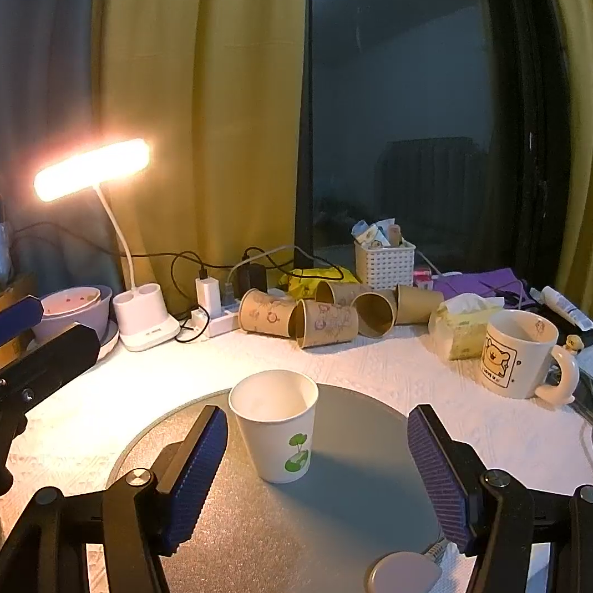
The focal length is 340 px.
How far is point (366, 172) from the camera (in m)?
0.822
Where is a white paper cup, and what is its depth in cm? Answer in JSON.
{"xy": [273, 403], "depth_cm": 29.8}
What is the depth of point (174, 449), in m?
0.090
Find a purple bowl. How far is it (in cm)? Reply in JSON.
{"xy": [95, 315], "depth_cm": 43.8}
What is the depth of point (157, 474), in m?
0.078
